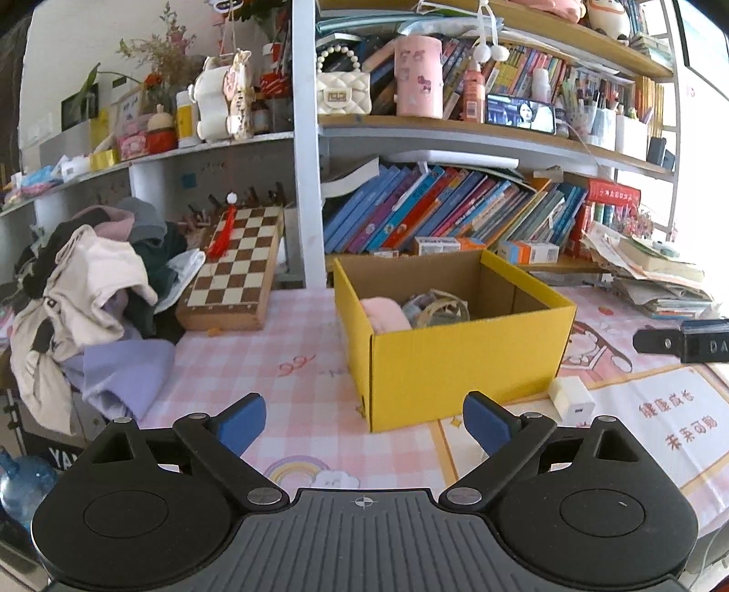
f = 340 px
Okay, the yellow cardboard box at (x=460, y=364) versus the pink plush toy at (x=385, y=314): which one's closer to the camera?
The yellow cardboard box.
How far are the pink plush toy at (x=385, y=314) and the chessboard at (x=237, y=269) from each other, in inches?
11.0 inches.
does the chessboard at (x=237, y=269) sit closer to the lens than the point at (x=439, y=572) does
Nope.
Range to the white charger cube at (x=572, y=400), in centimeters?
31.9 centimeters.
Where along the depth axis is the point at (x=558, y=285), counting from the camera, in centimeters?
69.1 centimeters.
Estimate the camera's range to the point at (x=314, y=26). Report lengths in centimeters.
43.0 centimeters.
